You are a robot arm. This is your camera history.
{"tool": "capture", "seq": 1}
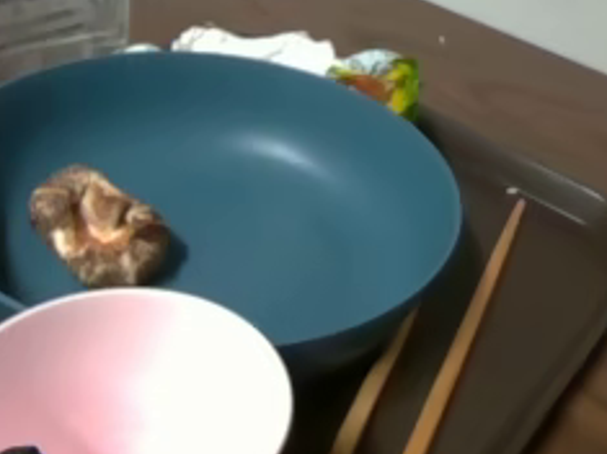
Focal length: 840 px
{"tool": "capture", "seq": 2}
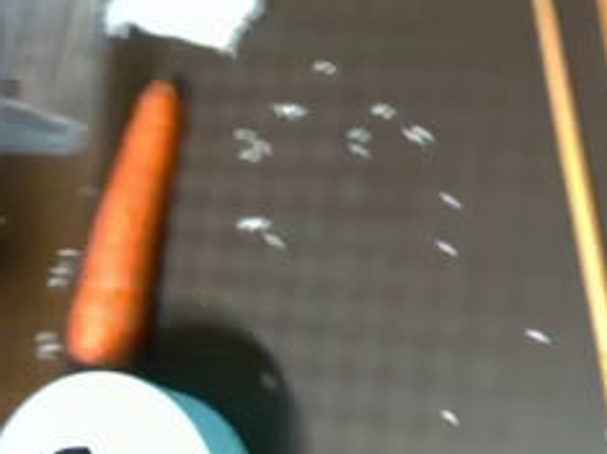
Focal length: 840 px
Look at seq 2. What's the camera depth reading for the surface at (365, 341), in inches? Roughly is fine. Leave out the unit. 14
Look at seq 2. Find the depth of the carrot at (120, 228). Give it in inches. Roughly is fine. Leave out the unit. 16
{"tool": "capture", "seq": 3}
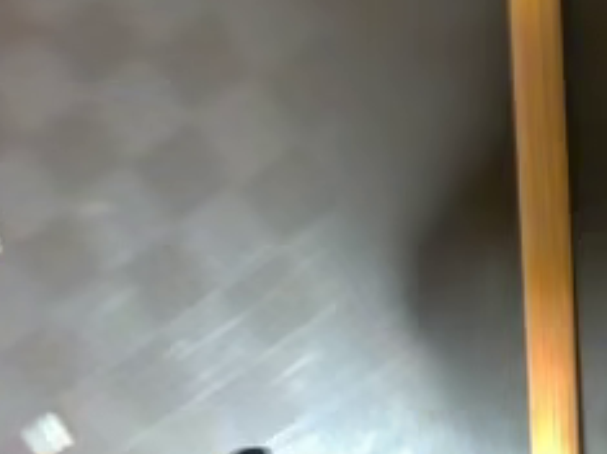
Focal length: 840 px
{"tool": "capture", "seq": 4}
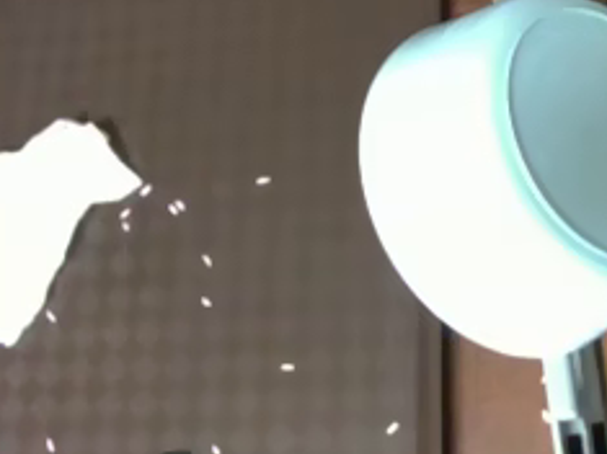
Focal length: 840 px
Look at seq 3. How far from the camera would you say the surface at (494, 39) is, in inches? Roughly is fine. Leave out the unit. 5
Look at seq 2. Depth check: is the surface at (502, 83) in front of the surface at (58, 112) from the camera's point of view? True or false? true
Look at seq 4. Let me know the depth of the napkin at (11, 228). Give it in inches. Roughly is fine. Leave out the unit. 19
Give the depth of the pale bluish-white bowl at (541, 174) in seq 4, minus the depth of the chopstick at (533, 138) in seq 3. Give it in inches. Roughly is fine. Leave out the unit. 4
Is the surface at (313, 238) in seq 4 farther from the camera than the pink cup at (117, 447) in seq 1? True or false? true
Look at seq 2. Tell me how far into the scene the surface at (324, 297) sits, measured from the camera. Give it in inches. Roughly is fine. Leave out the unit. 15
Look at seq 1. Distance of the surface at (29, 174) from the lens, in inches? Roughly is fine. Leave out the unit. 15
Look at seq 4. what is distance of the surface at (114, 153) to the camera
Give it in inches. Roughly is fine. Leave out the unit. 18
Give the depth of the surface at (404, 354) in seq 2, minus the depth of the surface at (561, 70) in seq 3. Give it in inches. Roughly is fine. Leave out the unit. 9
